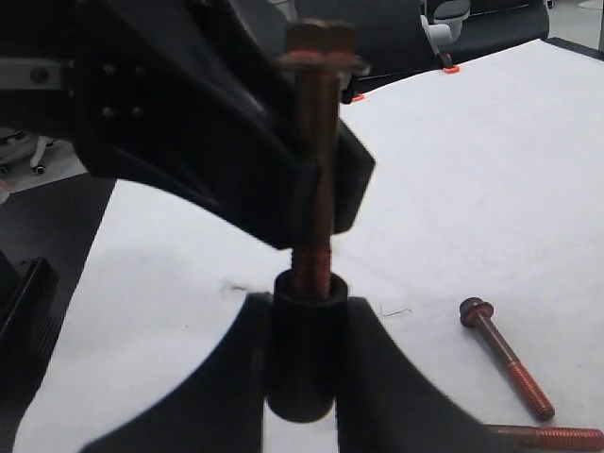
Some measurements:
nearer of point (513, 217) and the black sleeve near (304, 363) - the black sleeve near (304, 363)
depth at point (568, 171) - 38.4 cm
shallower of point (277, 433) and point (190, 347) - point (277, 433)
depth at point (15, 396) - 31.0 cm
point (435, 377) range from camera - 25.6 cm
point (395, 108) camera range - 57.5 cm
distance point (190, 347) to the black sleeve near (304, 363) - 23.4 cm
